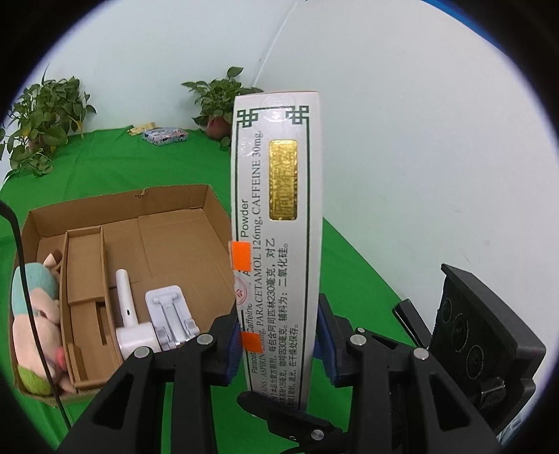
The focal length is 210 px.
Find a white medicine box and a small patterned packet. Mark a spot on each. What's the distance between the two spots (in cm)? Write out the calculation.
White medicine box: at (276, 224), depth: about 7.8 cm
Small patterned packet: at (164, 136), depth: about 73.3 cm
Gap in the image plane: about 66.9 cm
Depth gap = 73.3 - 7.8 = 65.5 cm
Straight-line distance = sqrt(gap in the image plane^2 + depth gap^2) = sqrt(66.9^2 + 65.5^2) = 93.6 cm
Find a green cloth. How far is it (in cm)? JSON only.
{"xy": [140, 164], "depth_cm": 57.4}
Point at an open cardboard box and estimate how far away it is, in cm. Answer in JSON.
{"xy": [175, 210], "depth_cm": 47.2}
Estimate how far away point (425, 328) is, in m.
0.505
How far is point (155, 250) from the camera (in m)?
0.379
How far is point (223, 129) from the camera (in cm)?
90.0
